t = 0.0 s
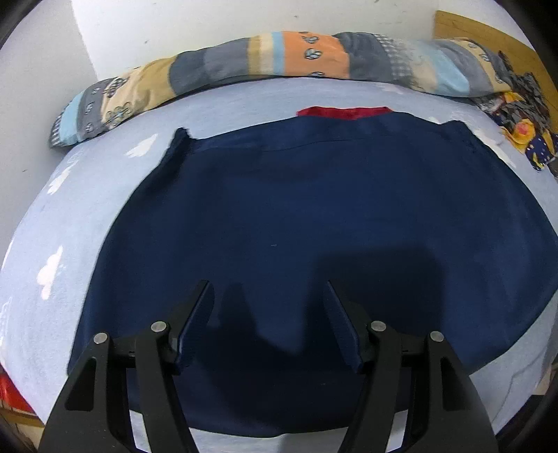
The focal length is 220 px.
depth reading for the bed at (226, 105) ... 41 cm
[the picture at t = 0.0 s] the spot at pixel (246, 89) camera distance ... 45 cm
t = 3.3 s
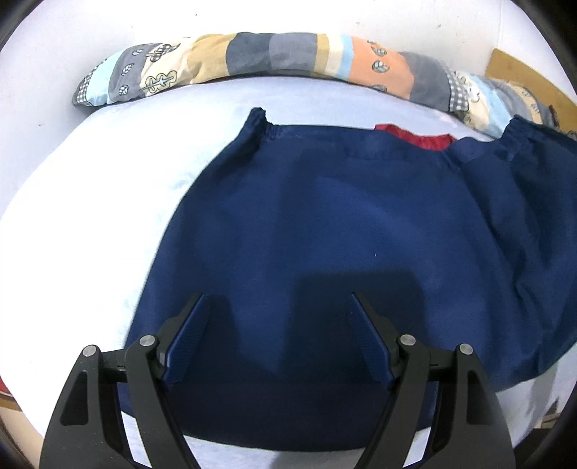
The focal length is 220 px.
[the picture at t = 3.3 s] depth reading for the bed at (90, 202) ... 23 cm
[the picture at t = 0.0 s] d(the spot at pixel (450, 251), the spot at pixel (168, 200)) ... 24 cm
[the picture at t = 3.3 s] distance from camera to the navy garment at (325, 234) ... 15 cm
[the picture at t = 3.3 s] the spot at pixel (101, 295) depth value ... 16 cm
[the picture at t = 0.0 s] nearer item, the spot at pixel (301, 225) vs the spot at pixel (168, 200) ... the spot at pixel (301, 225)
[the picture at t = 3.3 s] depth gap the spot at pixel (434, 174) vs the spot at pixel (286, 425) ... 11 cm
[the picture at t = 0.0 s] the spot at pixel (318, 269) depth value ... 13 cm
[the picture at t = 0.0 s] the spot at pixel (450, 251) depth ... 12 cm
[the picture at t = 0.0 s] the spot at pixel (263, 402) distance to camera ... 9 cm
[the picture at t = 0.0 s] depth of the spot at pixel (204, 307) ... 9 cm
